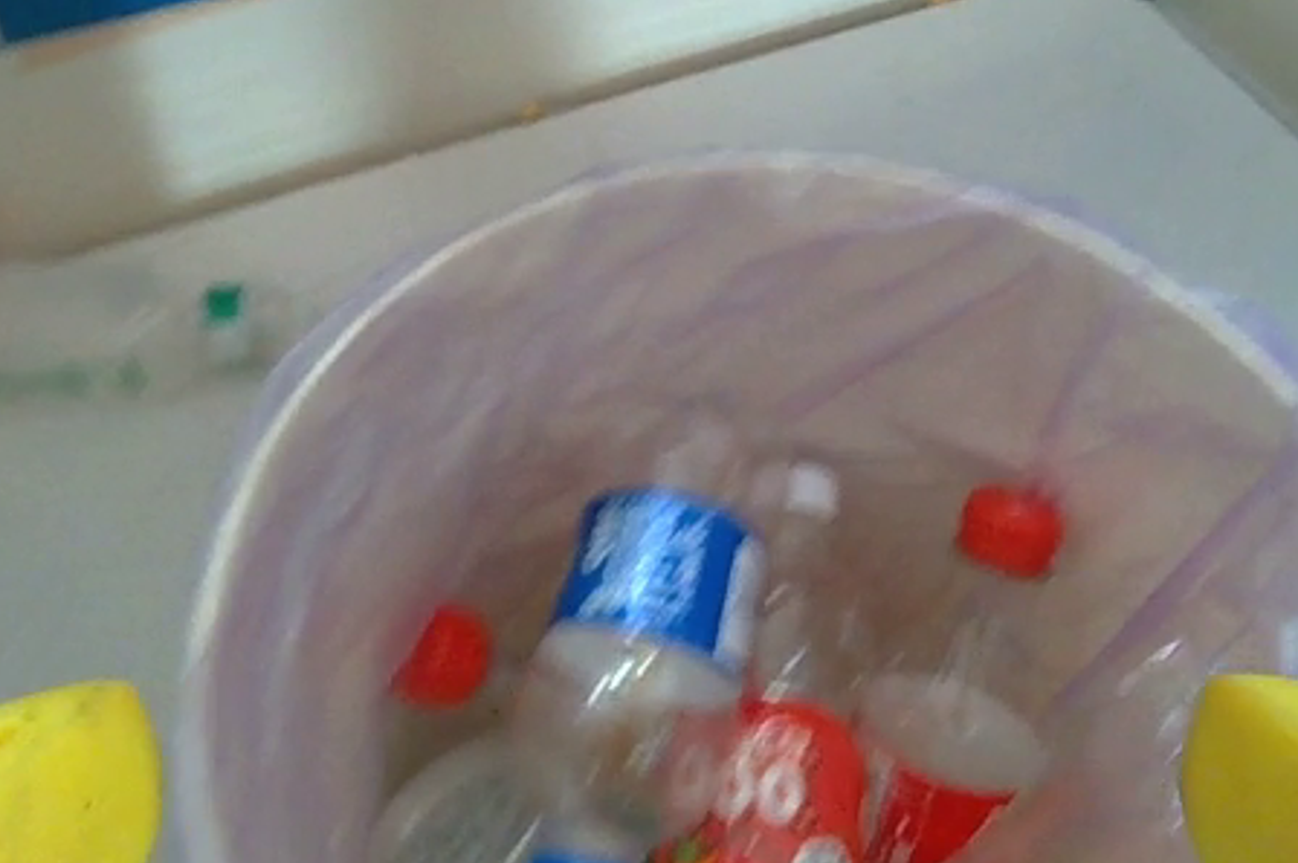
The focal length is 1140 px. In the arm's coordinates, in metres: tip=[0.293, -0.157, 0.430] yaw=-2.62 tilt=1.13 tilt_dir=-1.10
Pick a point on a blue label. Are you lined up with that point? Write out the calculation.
Blue label: at (653, 583)
Spot straight below the gripper: below the picture
Gap right in the picture ≈ 0.016 m
Gap up in the picture ≈ 0.108 m
Picture right, in the arm's axes = (cos(yaw), sin(yaw)) = (cos(-2.62), sin(-2.62)) = (-0.867, -0.498)
Picture up, in the arm's axes = (-sin(yaw), cos(yaw)) = (0.498, -0.867)
Move = gap right × picture right + gap up × picture up = 0.016 × (-0.867, -0.498) + 0.108 × (0.498, -0.867) = (0.040, -0.102) m
Target = tip + move = (0.293, -0.157) + (0.040, -0.102) = (0.333, -0.259) m
Length of the move = √(0.040² + (-0.102)²) = 0.110 m
Lined up (within 0.02 m)? 0.110 ≥ 0.02, so no
